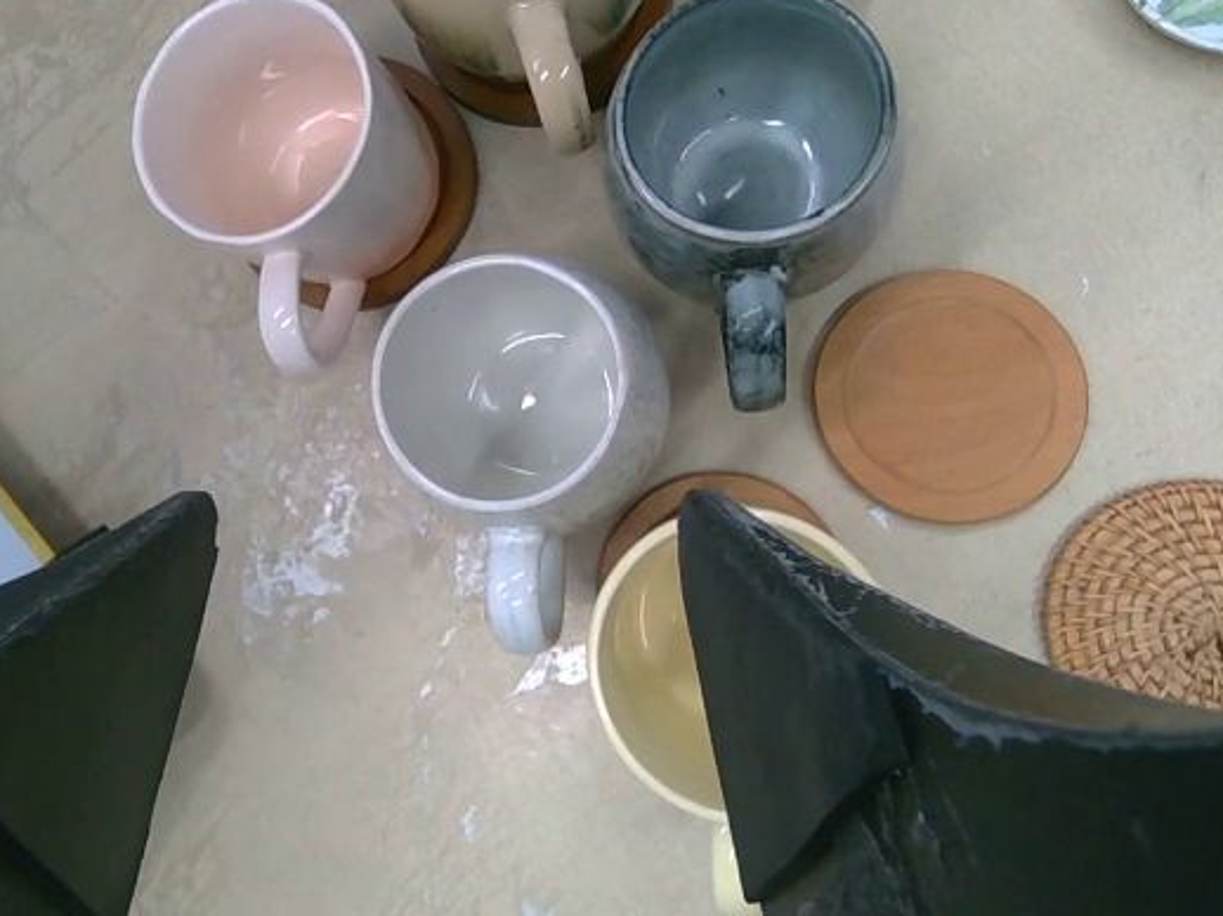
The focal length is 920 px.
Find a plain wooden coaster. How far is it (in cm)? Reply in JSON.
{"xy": [950, 393], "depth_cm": 32.3}
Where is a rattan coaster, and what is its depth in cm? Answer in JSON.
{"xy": [1158, 589], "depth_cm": 29.8}
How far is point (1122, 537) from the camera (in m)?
0.304
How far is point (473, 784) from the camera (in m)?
0.349
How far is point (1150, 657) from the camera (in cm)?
29.6
